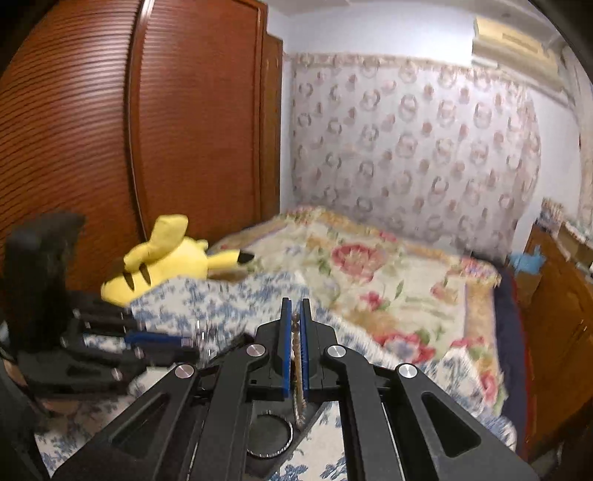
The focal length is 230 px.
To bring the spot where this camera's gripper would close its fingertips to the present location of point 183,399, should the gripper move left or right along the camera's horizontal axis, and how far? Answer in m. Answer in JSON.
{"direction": "left", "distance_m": 0.034}

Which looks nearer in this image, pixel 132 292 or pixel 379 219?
pixel 132 292

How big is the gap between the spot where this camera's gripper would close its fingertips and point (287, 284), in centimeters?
63.5

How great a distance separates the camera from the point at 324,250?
43.70 inches

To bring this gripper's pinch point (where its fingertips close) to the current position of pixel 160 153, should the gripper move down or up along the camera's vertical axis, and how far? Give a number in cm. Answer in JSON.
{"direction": "up", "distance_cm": 42.0}

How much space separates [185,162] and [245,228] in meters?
0.57

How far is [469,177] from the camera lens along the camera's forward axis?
1.35 metres

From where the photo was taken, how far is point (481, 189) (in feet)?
4.33

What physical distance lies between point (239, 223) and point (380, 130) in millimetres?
1370

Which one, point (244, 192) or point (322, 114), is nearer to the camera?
point (244, 192)

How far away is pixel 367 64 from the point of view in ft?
4.56

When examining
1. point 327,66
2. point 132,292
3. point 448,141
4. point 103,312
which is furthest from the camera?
point 327,66

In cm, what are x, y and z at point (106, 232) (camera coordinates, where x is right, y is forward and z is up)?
(-73.3, 66.3, 6.6)

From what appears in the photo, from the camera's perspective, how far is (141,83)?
1.726ft

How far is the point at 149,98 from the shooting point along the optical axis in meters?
0.59

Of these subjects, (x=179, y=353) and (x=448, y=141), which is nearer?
(x=179, y=353)

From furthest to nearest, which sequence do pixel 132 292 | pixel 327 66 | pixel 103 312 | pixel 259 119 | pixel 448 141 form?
1. pixel 327 66
2. pixel 448 141
3. pixel 259 119
4. pixel 132 292
5. pixel 103 312

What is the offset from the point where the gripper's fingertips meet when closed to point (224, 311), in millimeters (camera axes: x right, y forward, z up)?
(-123, 237, -69)

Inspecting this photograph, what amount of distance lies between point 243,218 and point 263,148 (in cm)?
42.7

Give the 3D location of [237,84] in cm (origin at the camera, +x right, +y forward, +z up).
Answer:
(-29.7, 91.0, 84.1)

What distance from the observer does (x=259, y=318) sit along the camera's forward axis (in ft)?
1.21

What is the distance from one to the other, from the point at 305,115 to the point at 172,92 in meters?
1.51

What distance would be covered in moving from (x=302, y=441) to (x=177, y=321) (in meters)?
0.27

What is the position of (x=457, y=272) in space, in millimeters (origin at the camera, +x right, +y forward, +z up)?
(806, 926, -115)

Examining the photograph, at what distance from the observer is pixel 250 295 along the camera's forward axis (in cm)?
72.0

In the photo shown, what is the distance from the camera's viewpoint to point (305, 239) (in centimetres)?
117.2

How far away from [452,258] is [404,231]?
2.793 ft
